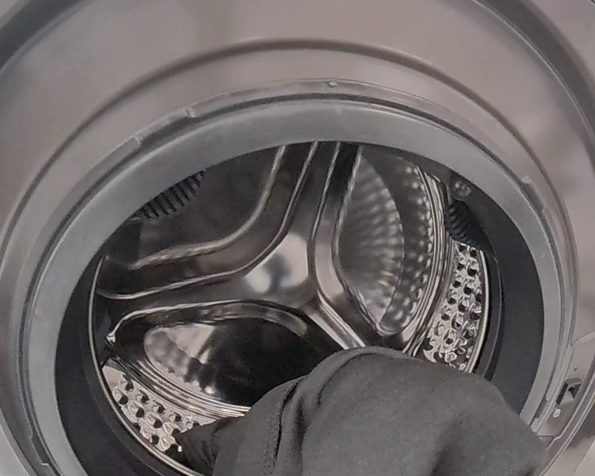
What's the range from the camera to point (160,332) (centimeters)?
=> 43.4 cm.
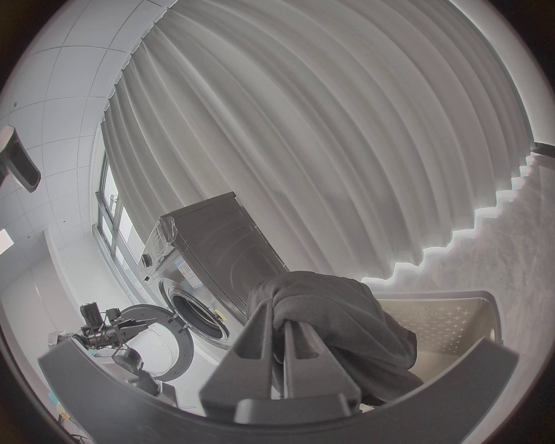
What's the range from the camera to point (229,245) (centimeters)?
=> 53.9 cm.
